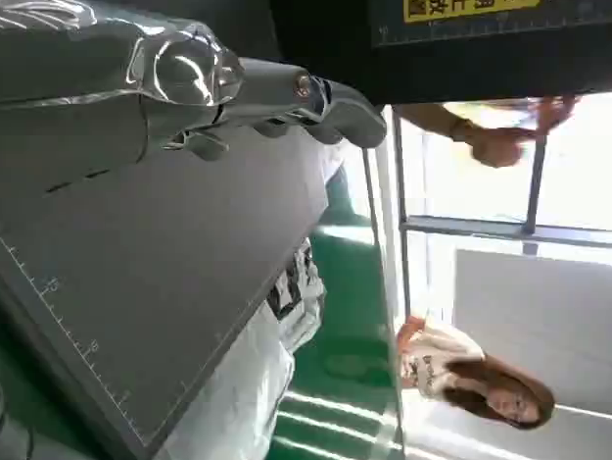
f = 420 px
Between the spot at pixel x=77, y=411 and the spot at pixel x=12, y=322, the object deeper in the scene is the spot at pixel x=77, y=411.
In camera coordinates, the spot at pixel x=90, y=190 has a depth of 18 centimeters.
The camera sees the spot at pixel x=42, y=227 at a depth of 16 centimeters.
